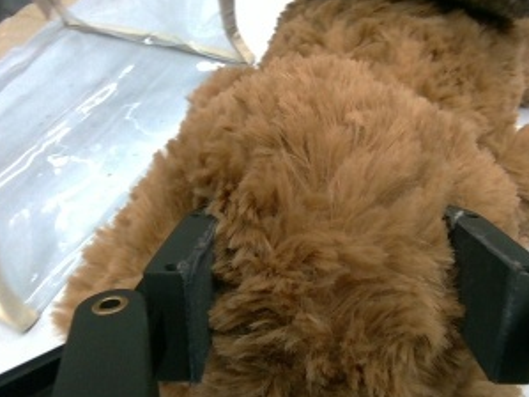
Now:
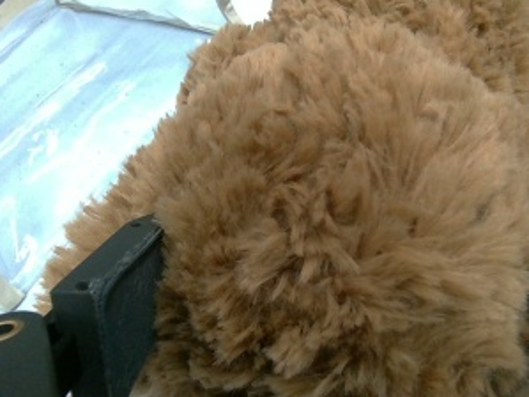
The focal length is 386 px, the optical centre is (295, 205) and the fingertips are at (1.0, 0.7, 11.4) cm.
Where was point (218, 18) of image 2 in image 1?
[225, 45]
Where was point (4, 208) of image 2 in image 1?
[17, 228]
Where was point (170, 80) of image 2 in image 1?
[177, 104]
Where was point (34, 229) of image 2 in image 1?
[45, 251]
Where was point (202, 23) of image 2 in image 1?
[209, 50]
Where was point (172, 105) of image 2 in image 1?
[180, 129]
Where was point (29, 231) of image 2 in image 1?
[40, 252]
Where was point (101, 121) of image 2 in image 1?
[112, 143]
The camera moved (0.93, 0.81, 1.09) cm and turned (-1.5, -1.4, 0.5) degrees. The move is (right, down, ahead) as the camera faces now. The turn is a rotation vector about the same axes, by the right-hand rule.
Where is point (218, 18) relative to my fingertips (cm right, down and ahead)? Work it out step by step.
Match in image 1: (225, 45)
Lens distortion: small
Corrected for the turn = (225, 45) rotated by (1.5, 1.4, -0.5) degrees = (233, 34)
Parallax in y = 34 - 18 = 16 px
Pixels from centre = 34 - 205 = -171 px
Depth = (focal length · move down - pixels from centre · move ahead) / parallax = (386 · 0.81 - (-171) · 1.09) / 16 = (312.66 - (-186.39)) / 16 = 499.05 / 16 = 31.2 cm
Right of the camera ≈ -6.3 cm
Down from the camera ≈ -15.3 cm
Offset = (right, down, depth) - fingertips = (-6.3, -15.3, 31.2) - (1.0, 0.7, 11.4) = (-7.3, -16.0, 19.8) cm
Would the fingertips close on that exact spot? no
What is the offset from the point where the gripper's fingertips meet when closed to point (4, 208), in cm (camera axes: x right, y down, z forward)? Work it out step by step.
Match in image 1: (17, 228)
Lens distortion: small
Corrected for the turn = (17, 228) rotated by (1.5, 1.4, -0.5) degrees = (32, 220)
Parallax in x = 32 - 4 = 28 px
Pixels from centre = 32 - 295 = -263 px
Depth = (focal length · move right - pixels from centre · move ahead) / parallax = (386 · 0.93 - (-263) · 1.09) / 28 = (358.98 - (-286.67)) / 28 = 645.65 / 28 = 23.1 cm
Right of the camera ≈ -17.7 cm
Down from the camera ≈ 0.1 cm
Offset = (right, down, depth) - fingertips = (-17.7, 0.1, 23.1) - (1.0, 0.7, 11.4) = (-18.7, -0.6, 11.7) cm
Would the fingertips close on that exact spot? no
